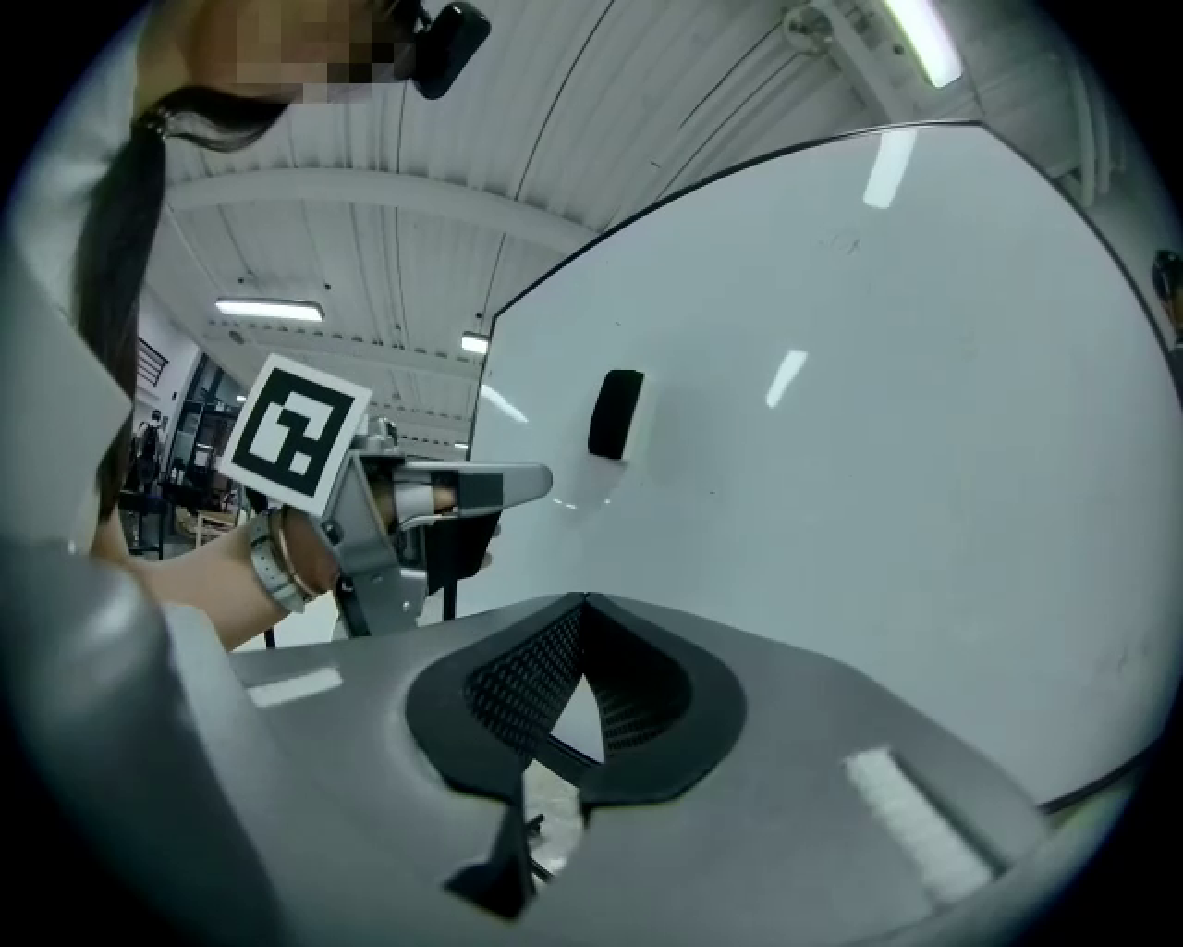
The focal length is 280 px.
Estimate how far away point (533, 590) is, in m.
0.384
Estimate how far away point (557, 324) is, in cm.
48.4
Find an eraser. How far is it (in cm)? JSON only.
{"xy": [614, 415], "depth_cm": 32.7}
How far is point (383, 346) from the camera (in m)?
2.416
